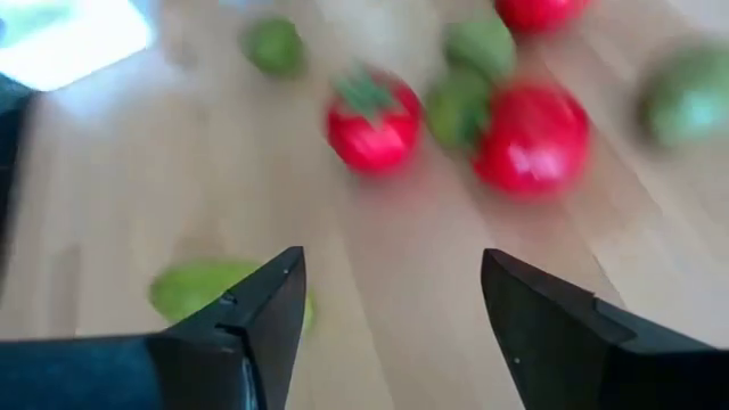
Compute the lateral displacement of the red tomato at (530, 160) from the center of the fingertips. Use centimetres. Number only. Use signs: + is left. -7.8
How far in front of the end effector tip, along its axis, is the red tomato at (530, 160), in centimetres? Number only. 10.0
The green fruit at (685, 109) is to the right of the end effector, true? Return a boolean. true
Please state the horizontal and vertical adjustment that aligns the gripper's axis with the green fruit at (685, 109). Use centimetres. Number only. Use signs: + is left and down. (-16.7, -3.4)
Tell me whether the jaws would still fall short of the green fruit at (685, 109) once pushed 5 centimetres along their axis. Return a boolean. true
